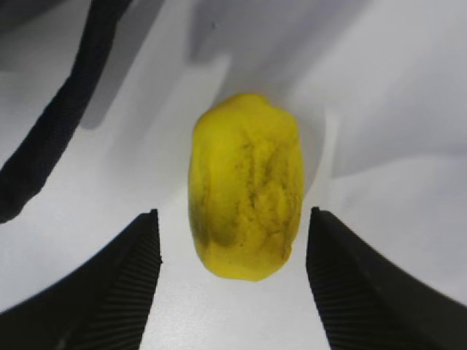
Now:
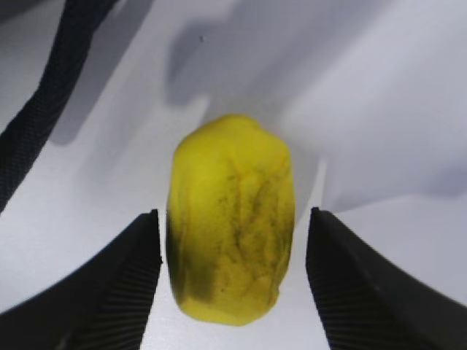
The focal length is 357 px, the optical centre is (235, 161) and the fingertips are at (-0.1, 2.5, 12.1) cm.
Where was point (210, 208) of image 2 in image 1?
[228, 173]
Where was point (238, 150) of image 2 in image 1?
[250, 123]
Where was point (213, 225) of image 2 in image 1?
[231, 188]
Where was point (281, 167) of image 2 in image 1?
[289, 137]
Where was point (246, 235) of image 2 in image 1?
[260, 196]
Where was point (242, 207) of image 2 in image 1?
[256, 172]
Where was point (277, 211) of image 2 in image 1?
[287, 176]
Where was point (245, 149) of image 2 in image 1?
[257, 121]
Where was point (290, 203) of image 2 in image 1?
[298, 168]
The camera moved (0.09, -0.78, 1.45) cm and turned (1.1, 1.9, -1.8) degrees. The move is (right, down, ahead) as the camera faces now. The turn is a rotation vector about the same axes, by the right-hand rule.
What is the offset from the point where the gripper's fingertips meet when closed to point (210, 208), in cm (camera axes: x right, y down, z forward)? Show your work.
In image 1: (228, 173)
Lens distortion: small
Without the rotation = (228, 173) rotated by (-1.1, -1.9, 1.8) degrees = (216, 179)
Disparity in y = 179 - 208 = -29 px
Pixels from centre = 179 - 161 = 18 px
Depth = (focal length * move down - pixels from centre * move ahead) / disparity = (357 * (-0.78) - 18 * 1.45) / (-29) = (-278.46 - 26.1) / (-29) = -304.56 / (-29) = 10.5 cm
Right of the camera = (x - centre x) * depth / focal length = (210 - 235) * 10.5 / 357 = -0.7 cm
Down from the camera = (y - centre y) * depth / focal length = (208 - 161) * 10.5 / 357 = 1.4 cm
From the fingertips = (right, down, depth) - fingertips = (-0.7, 1.4, 10.5) - (-0.1, 2.5, 12.1) = (-0.6, -1.1, -1.6) cm
Is that point where the fingertips would close? maybe
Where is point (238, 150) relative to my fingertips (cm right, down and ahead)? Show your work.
In image 1: (250, 123)
Lens distortion: small
Without the rotation = (250, 123) rotated by (-1.1, -1.9, 1.8) degrees = (239, 130)
Disparity in y = 130 - 150 = -20 px
Pixels from centre = 130 - 161 = -31 px
Depth = (focal length * move down - pixels from centre * move ahead) / disparity = (357 * (-0.78) - (-31) * 1.45) / (-20) = (-278.46 - (-44.95)) / (-20) = -233.51 / (-20) = 11.7 cm
Right of the camera = (x - centre x) * depth / focal length = (238 - 235) * 11.7 / 357 = 0.1 cm
Down from the camera = (y - centre y) * depth / focal length = (150 - 161) * 11.7 / 357 = -0.4 cm
From the fingertips = (right, down, depth) - fingertips = (0.1, -0.4, 11.7) - (-0.1, 2.5, 12.1) = (0.2, -2.9, -0.4) cm
Is that point where the fingertips would close? no
